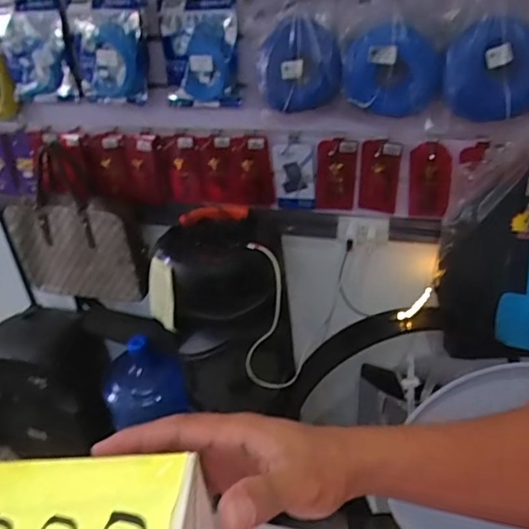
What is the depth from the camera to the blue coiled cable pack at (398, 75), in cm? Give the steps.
Opposite edges: (342, 68), (442, 68)
Physical size across the view ~ 19.3 cm
Apparent size = 442 - 342 = 100 px
Focal length ~ 510 px
Depth = focal length * physical size / apparent size = 510 * 19.3 / 100 = 98.4 cm
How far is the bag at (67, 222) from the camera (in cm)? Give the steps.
Opposite edges: (56, 140), (56, 295)
Physical size across the view ~ 38.9 cm
Apparent size = 295 - 140 = 155 px
Depth = focal length * physical size / apparent size = 510 * 38.9 / 155 = 128.0 cm
